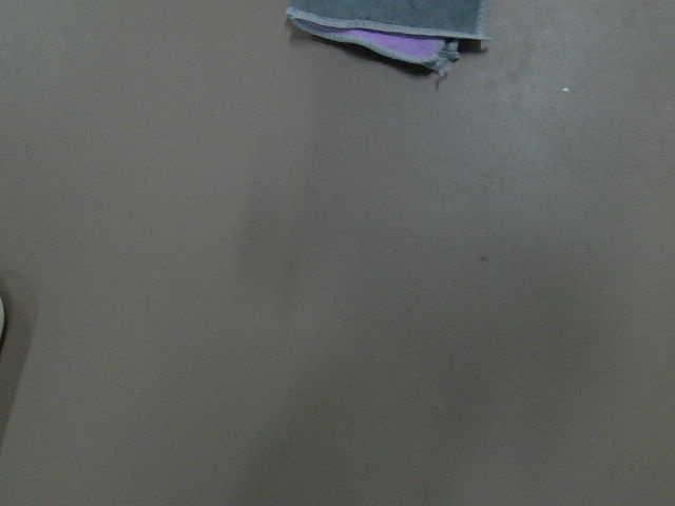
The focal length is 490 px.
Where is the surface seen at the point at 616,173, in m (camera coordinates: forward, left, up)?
(0.299, -0.170, 0.048)

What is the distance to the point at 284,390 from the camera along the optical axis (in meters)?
0.307

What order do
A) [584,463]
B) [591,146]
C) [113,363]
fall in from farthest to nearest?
[113,363] > [591,146] > [584,463]

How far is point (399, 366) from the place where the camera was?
0.979 ft

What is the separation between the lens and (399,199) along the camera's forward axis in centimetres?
31.6

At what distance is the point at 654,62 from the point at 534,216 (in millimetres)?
126

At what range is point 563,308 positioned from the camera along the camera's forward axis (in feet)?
0.952

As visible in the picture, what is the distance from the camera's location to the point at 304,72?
34.1 centimetres

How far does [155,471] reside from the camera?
0.310m

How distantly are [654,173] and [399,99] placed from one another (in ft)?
0.538

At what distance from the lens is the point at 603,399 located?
0.279 meters

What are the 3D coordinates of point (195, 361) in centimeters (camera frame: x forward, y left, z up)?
(31.9, 9.4, -7.2)

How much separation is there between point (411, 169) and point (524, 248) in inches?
3.39

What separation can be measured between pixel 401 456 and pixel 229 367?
4.73 inches

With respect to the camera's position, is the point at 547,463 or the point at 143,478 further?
the point at 143,478

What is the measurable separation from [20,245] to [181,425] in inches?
7.05

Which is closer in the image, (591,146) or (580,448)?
(580,448)

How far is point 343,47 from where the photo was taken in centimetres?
34.0

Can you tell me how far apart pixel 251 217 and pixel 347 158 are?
0.076m

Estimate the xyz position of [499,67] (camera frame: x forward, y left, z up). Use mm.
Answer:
(321, -106, 121)

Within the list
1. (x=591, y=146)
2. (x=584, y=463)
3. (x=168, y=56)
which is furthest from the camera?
(x=168, y=56)

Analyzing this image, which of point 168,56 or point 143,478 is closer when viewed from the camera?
point 143,478

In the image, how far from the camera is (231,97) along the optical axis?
34.7 centimetres
